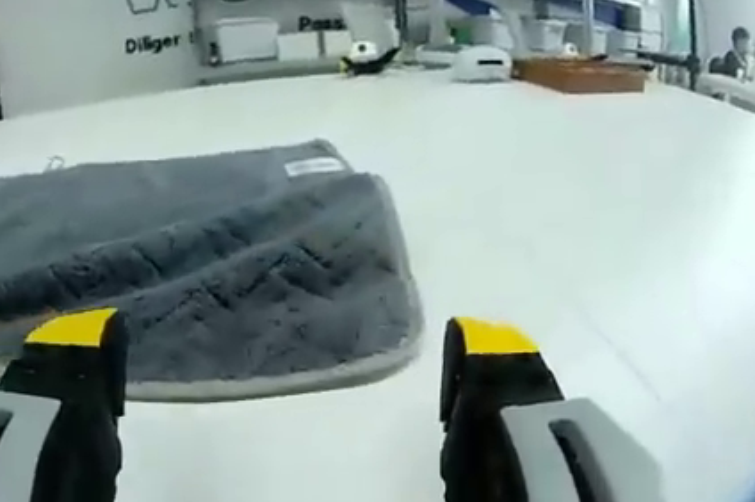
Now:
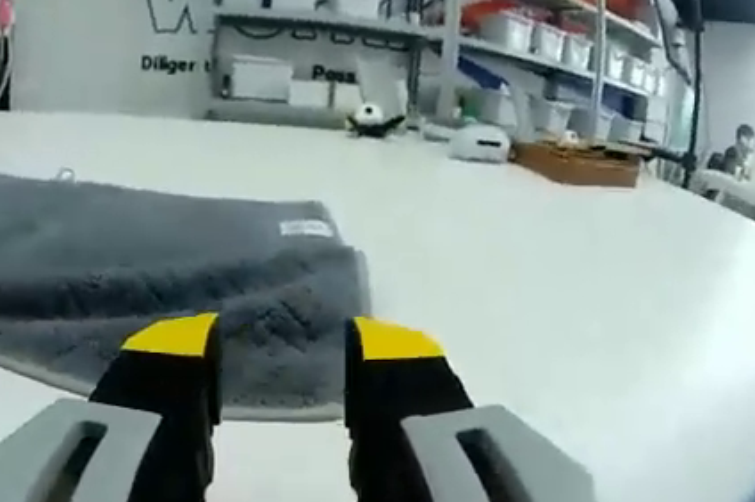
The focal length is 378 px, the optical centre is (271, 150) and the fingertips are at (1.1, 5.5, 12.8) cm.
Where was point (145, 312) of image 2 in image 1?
[144, 286]
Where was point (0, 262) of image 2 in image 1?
out of view
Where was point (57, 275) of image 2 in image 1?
[47, 265]
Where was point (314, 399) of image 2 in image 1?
[350, 356]
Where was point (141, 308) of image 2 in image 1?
[137, 282]
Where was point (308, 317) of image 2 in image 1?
[330, 257]
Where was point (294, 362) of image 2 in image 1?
[321, 314]
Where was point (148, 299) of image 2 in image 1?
[146, 271]
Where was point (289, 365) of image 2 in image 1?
[315, 319]
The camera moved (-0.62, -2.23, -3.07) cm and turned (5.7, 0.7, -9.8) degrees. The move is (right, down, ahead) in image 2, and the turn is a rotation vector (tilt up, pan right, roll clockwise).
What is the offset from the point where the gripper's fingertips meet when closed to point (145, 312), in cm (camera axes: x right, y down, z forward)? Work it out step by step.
Match in image 1: (144, 286)
Lens distortion: too large to triangulate
Depth by eye ≈ 21.8 cm
Right of the camera ≈ -8.2 cm
Down from the camera ≈ 10.5 cm
Offset = (right, down, depth) - fingertips = (-8.2, 10.5, 21.8) - (1.1, 5.5, 12.8) = (-9.3, 5.0, 9.0) cm
If I closed now, would that point be between the fingertips? no
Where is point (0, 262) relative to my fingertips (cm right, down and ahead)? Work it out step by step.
Match in image 1: out of view, so can't triangulate
Depth by eye ≈ 23.9 cm
Right of the camera ≈ -22.1 cm
Down from the camera ≈ 9.2 cm
Offset = (right, down, depth) - fingertips = (-22.1, 9.2, 23.9) - (1.1, 5.5, 12.8) = (-23.2, 3.7, 11.1) cm
If I closed now, would that point be between the fingertips? no
